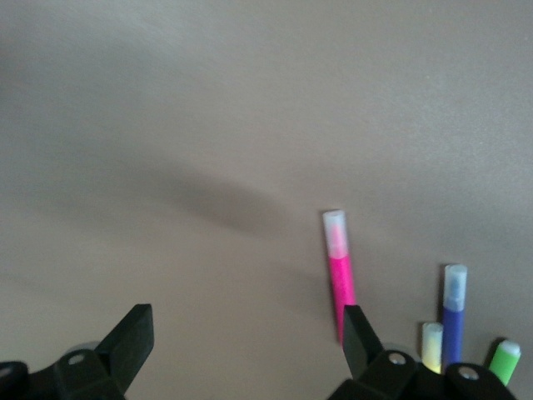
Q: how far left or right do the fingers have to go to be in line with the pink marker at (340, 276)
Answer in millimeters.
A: About 68 mm right.
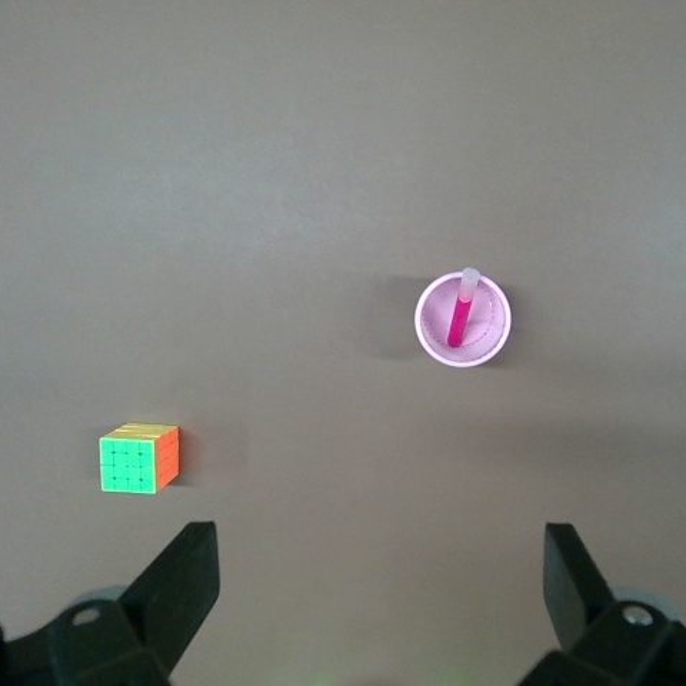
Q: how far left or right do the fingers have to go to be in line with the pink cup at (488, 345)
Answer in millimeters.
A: About 81 mm right.
